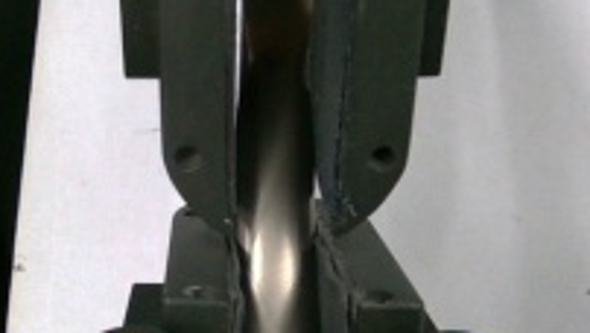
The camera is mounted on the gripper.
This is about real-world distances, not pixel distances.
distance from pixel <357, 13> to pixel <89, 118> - 4 inches
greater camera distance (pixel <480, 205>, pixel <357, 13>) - pixel <480, 205>
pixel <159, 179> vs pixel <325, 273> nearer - pixel <325, 273>
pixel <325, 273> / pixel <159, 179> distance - 3 inches
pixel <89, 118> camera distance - 6 inches
